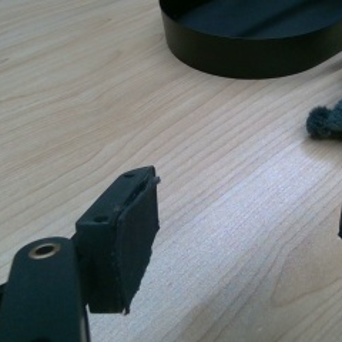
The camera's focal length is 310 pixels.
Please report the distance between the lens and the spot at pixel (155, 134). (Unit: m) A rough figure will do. approx. 0.19 metres
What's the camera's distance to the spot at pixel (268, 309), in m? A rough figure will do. approx. 0.12 metres
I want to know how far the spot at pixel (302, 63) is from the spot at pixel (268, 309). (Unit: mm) approx. 170 millimetres
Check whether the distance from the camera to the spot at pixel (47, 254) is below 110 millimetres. yes
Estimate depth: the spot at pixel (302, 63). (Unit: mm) approx. 208 millimetres
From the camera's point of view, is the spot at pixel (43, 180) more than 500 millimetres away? no
